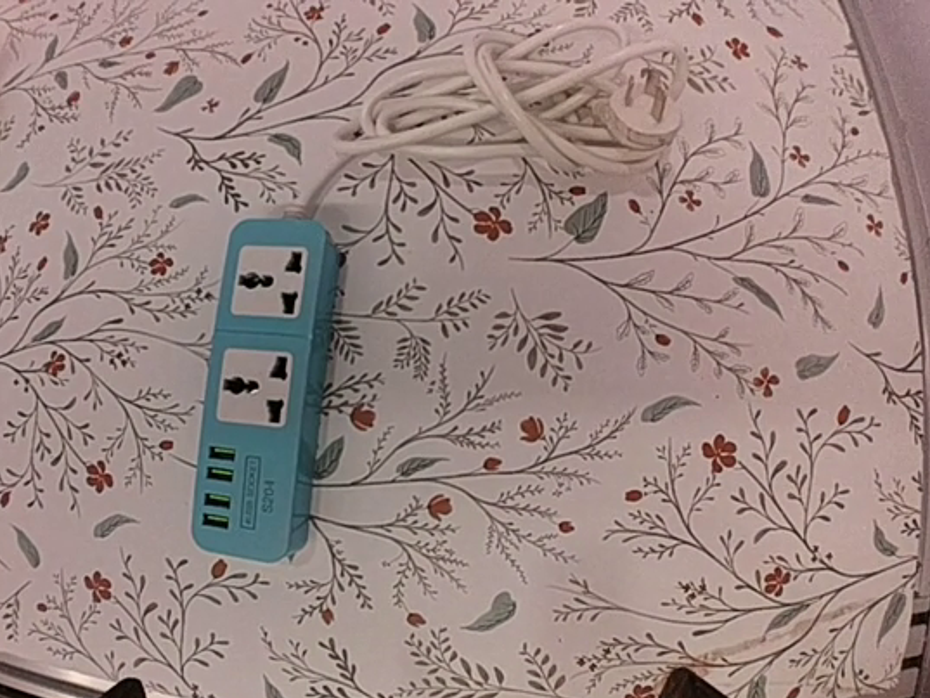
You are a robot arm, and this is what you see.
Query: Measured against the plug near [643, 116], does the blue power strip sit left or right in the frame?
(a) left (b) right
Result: (a) left
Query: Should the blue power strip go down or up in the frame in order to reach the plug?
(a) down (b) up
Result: (b) up
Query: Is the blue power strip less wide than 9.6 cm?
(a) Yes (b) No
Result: (a) Yes
